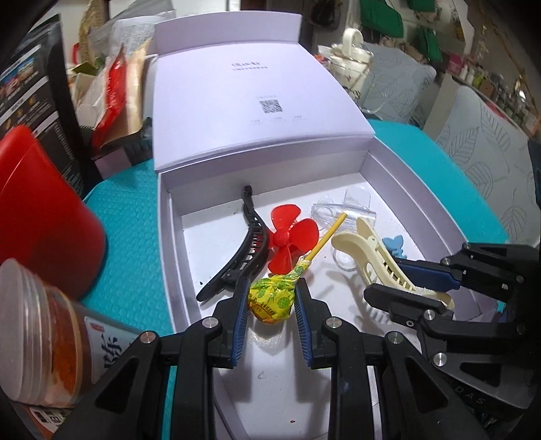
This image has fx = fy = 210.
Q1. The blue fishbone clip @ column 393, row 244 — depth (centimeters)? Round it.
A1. 16

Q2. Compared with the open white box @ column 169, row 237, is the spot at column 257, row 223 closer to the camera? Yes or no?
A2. No

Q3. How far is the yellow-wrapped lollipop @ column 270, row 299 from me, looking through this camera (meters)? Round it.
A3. 0.10

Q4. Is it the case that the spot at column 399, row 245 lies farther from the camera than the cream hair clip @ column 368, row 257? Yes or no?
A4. Yes

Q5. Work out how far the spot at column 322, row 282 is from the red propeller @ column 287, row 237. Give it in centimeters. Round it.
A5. 5

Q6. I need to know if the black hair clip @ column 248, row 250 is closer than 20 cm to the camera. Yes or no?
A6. Yes

